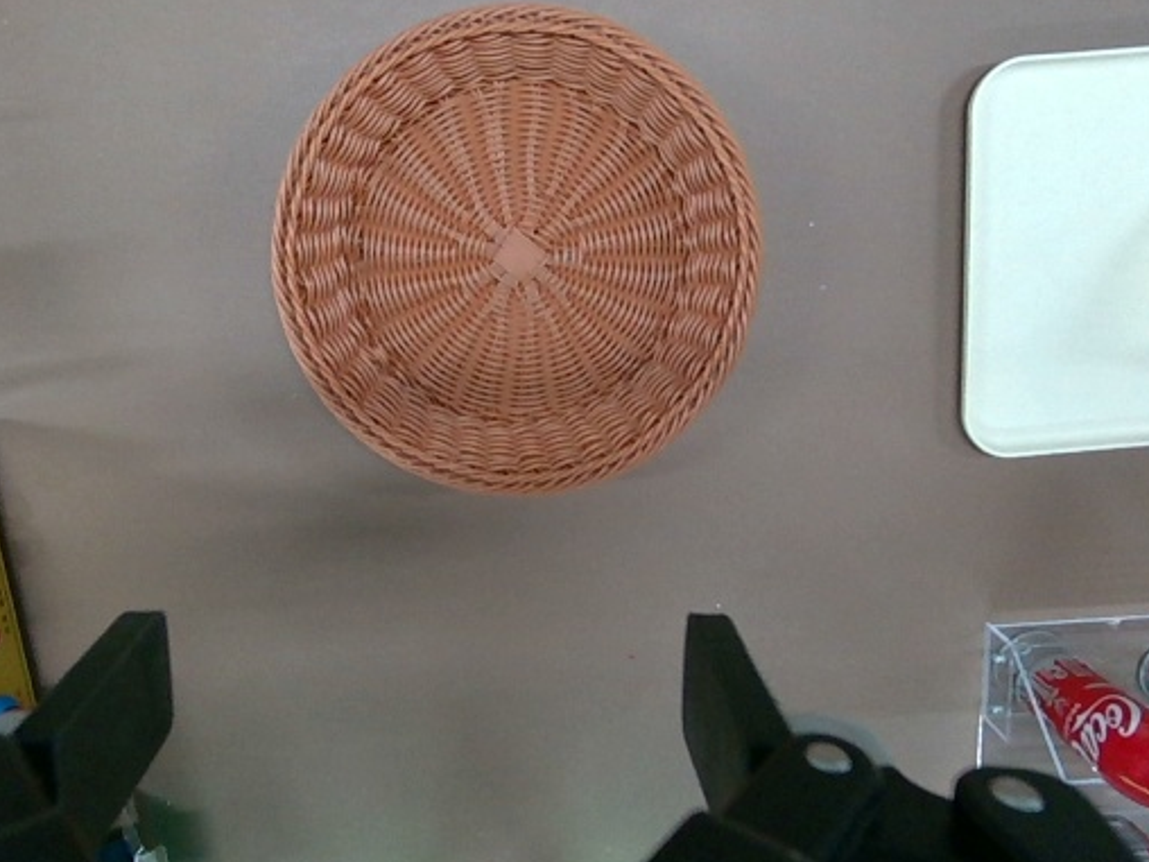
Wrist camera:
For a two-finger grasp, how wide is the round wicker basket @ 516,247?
28.8 cm
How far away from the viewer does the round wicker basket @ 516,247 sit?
56.9 cm
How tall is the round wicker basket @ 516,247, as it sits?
5.7 cm
